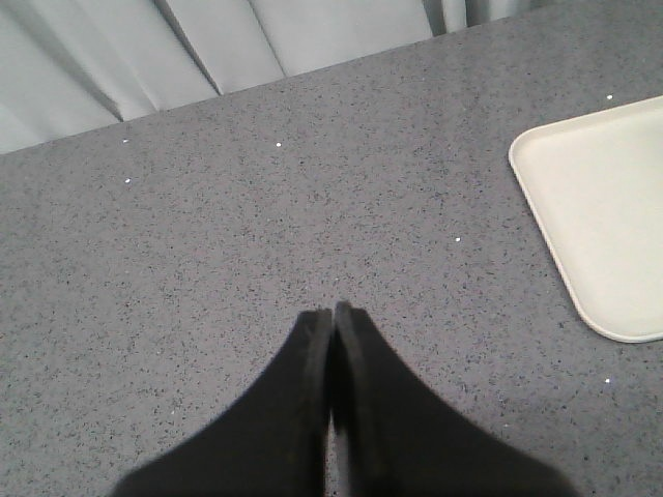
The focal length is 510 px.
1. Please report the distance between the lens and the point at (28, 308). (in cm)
52.6
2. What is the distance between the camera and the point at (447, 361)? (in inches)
15.2
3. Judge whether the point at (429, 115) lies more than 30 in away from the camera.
nope
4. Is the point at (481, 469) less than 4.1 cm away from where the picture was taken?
nope
